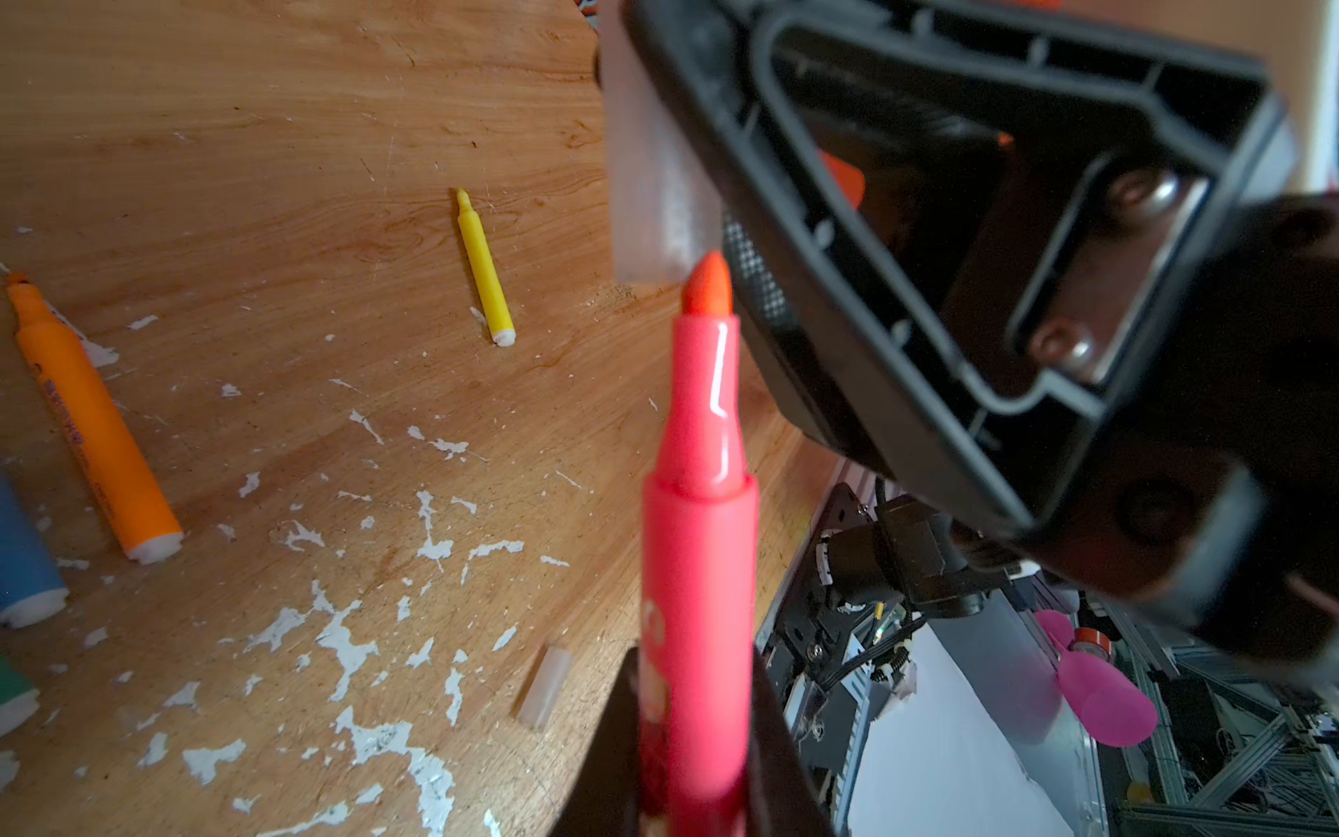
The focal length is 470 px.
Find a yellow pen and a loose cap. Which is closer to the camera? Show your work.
Yellow pen: at (485, 275), depth ≈ 32.6 cm
Loose cap: at (543, 685), depth ≈ 25.4 cm
Comparison: 25.4 < 32.6
Closer to the camera: loose cap
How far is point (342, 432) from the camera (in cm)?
24.6
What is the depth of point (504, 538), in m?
0.275
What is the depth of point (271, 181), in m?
0.274
